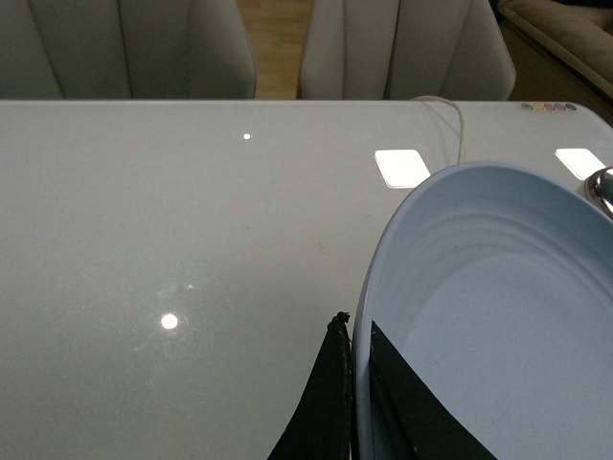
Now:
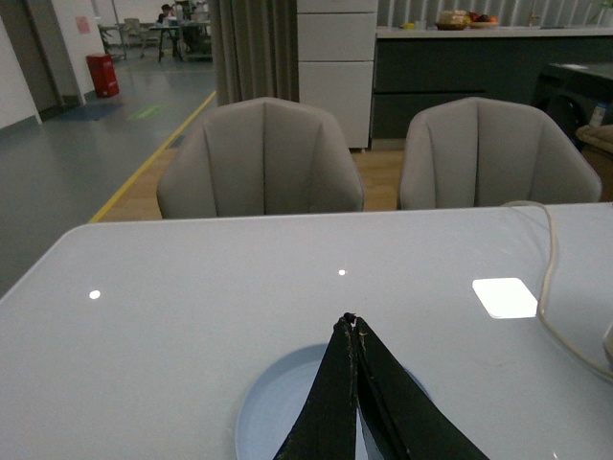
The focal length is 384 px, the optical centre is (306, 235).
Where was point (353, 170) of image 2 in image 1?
[243, 36]
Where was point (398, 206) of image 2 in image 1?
[299, 90]
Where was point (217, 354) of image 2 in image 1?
[48, 319]
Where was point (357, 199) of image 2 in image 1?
[248, 79]
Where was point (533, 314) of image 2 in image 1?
hidden
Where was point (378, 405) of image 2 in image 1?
on the gripper
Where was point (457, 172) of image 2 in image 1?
[370, 49]
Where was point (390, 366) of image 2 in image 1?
on the gripper
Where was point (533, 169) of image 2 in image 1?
[452, 51]
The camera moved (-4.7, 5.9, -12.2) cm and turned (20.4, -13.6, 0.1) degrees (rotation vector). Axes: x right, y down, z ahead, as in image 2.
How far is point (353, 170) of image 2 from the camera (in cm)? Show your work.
Same point in image 1: (243, 36)
Lens distortion: small
Corrected for the turn = (243, 36) rotated by (-20.4, 13.6, -0.1) degrees = (337, 189)
Parallax in y = 189 - 170 = 19 px
Pixels from centre = 189 - 235 = -46 px
Depth = (focal length * move down - pixels from centre * move ahead) / parallax = (384 * 5.9 - (-46) * (-12.2)) / 19 = (2265.6 - 561.2) / 19 = 1704.4 / 19 = 89.7 cm
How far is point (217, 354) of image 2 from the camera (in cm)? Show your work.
Same point in image 1: (48, 319)
Lens distortion: small
Corrected for the turn = (48, 319) rotated by (-20.4, 13.6, -0.1) degrees = (138, 460)
Parallax in y = 460 - 354 = 106 px
Pixels from centre = 460 - 235 = 225 px
Depth = (focal length * move down - pixels from centre * move ahead) / parallax = (384 * 5.9 - 225 * (-12.2)) / 106 = (2265.6 - (-2745)) / 106 = 5010.6 / 106 = 47.3 cm
